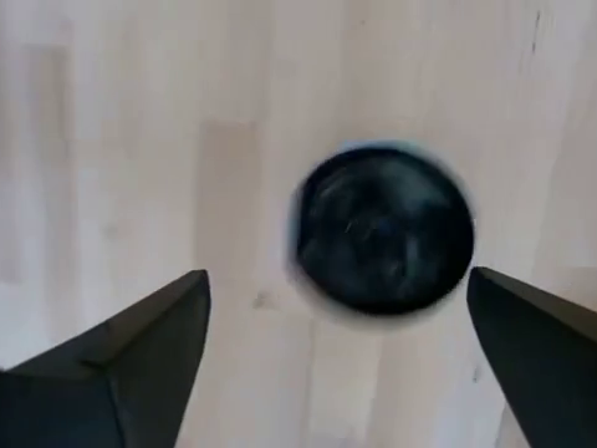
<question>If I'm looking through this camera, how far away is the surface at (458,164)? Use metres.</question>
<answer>About 0.262 metres.</answer>
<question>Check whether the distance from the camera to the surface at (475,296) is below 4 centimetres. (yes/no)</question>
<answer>No.</answer>
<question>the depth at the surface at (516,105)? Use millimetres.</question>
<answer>About 251 millimetres.</answer>
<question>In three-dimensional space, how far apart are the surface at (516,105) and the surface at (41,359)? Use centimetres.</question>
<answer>About 27.5 centimetres.</answer>
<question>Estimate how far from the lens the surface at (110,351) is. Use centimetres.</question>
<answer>About 6.5 centimetres.</answer>
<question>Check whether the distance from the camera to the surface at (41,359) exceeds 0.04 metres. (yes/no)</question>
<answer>Yes.</answer>
